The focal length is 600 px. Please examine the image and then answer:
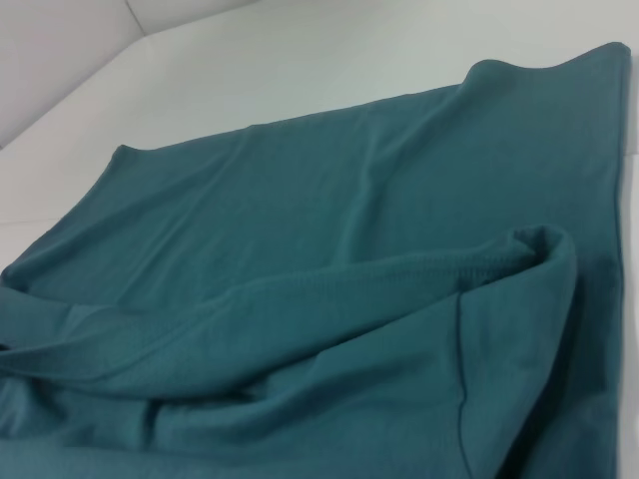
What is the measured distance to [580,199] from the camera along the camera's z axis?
0.350 metres

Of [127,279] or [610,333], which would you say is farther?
[127,279]

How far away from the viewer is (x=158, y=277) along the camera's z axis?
46.9 cm

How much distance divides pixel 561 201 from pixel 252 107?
0.416m

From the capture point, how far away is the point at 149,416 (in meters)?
0.348

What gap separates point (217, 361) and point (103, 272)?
0.205 metres

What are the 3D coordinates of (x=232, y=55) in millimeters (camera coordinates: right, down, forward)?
(-135, -272, 885)

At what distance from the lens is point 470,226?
1.213 feet

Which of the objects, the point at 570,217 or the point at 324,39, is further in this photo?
the point at 324,39

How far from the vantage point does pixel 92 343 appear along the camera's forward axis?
1.350 ft

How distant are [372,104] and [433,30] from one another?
0.151 meters

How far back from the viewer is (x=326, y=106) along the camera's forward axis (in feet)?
1.984

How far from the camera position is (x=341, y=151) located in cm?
51.5

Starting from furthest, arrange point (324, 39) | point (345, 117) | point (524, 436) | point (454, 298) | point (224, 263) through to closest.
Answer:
1. point (324, 39)
2. point (345, 117)
3. point (224, 263)
4. point (454, 298)
5. point (524, 436)

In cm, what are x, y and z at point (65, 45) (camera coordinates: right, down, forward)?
(-44.8, -33.9, 105.5)

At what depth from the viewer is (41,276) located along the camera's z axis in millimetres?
546

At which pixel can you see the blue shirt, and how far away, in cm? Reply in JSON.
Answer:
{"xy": [329, 200], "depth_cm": 46.0}

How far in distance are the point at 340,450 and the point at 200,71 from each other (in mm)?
719
